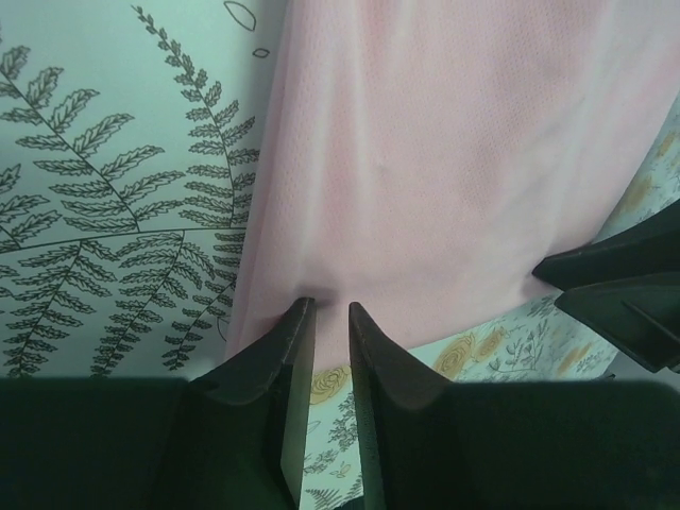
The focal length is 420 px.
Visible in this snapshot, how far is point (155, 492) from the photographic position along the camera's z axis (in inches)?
1.17

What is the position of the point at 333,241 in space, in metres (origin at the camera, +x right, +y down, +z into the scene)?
(0.000, -0.006, 0.140)

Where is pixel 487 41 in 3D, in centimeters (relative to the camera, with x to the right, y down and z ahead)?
(5.1, -7.1, 13.4)

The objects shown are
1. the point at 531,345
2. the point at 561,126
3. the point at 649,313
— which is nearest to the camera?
the point at 561,126

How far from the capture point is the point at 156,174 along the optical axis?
0.10 metres

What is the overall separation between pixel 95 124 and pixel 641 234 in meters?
0.30

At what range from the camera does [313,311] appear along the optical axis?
5.51 inches

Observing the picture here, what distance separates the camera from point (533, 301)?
0.29 meters

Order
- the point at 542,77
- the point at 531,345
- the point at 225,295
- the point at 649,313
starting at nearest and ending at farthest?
the point at 225,295 → the point at 542,77 → the point at 649,313 → the point at 531,345

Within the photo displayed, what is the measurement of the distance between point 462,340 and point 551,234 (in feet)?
0.26

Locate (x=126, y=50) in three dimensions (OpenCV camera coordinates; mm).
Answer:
(-42, -43, 85)

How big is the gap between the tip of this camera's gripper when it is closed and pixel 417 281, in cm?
4.8

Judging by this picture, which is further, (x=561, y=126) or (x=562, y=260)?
(x=562, y=260)

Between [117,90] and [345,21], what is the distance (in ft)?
0.19

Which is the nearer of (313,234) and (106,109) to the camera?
(106,109)

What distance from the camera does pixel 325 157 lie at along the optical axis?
0.12m

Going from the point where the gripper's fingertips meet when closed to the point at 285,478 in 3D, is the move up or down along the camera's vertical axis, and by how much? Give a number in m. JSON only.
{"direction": "down", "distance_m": 0.020}

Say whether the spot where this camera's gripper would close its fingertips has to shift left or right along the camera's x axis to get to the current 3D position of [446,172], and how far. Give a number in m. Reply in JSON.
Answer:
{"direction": "right", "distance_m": 0.045}

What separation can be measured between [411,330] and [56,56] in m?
0.16

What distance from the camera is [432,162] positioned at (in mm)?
150

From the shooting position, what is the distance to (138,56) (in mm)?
86

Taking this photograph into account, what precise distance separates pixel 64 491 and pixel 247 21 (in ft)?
0.32

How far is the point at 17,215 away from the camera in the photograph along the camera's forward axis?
8.7cm

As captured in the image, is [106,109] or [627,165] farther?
[627,165]

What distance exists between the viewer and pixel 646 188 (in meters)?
0.32

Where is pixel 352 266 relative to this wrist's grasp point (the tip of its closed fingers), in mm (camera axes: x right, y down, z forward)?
(9, -15, 1)

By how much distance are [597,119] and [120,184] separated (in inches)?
8.23
